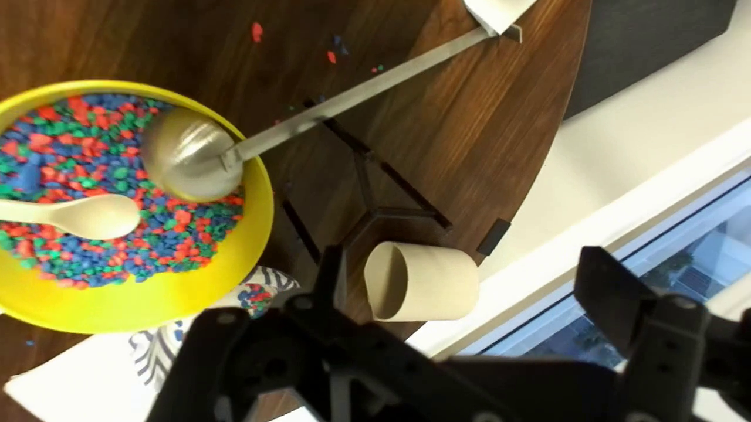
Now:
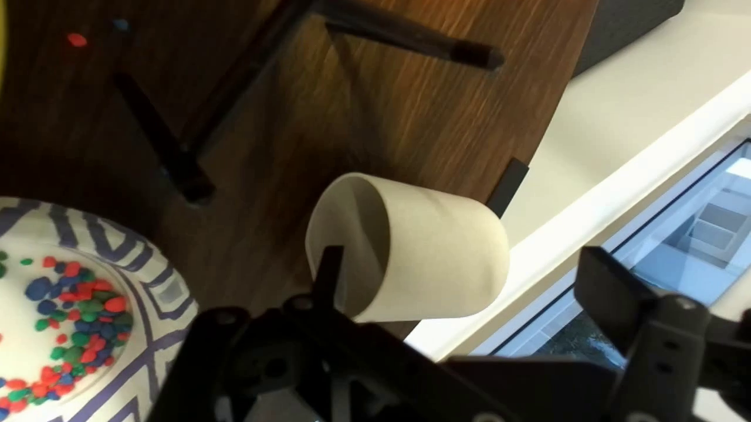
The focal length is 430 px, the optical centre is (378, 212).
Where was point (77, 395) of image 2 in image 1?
hidden
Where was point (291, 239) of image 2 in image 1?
[356, 270]
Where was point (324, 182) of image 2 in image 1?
[376, 241]
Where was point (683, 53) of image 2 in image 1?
[716, 79]
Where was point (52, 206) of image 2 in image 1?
[262, 267]
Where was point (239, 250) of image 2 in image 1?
hidden
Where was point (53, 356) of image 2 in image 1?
hidden
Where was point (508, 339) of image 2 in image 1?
[519, 327]
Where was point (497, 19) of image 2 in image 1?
[484, 146]
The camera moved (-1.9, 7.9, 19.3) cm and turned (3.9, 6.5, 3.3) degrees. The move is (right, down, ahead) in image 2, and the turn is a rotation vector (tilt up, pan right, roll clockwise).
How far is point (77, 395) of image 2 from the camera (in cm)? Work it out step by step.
In image 1: hidden, so can't triangulate
Depth by eye ≈ 21.1 cm
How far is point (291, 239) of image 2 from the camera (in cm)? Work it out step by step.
In image 1: (356, 270)
Lens distortion: small
With the camera's turn undone = (356, 270) rotated by (-3.9, -6.5, -3.3) degrees = (310, 304)
Disparity in y = 304 - 239 = 65 px
Pixels from centre = 304 - 212 = 92 px
Depth = (focal length · move down - pixels from centre · move ahead) / disparity = (430 · 7.9 - 92 · 19.3) / 65 = (3397 - 1775.6) / 65 = 1621.4 / 65 = 24.9 cm
